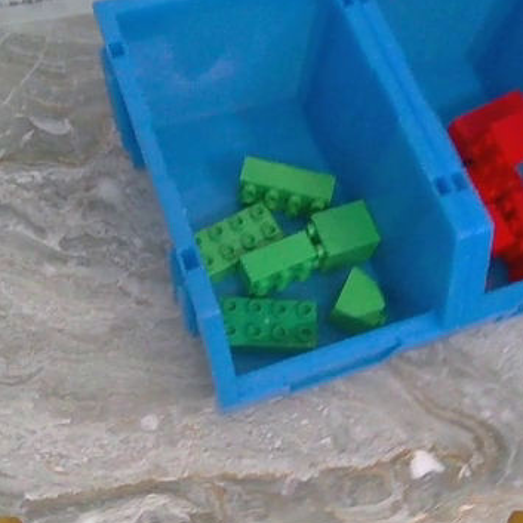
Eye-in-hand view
> How much is the width of the green lego at 298,191? Roughly is fine. Say it as you would aloud.
Three centimetres.
> The green brick at 344,233 width? Roughly is fine. Say it as you would aloud.
Four centimetres.
> From end to end, how long is the green lego at 298,191? Roughly is fine. Say it as you would aloud.
Six centimetres.
> distance the blue tray at 338,73 and the green lego at 298,191
Roughly is fine. Say it as you would aloud.
Eight centimetres.
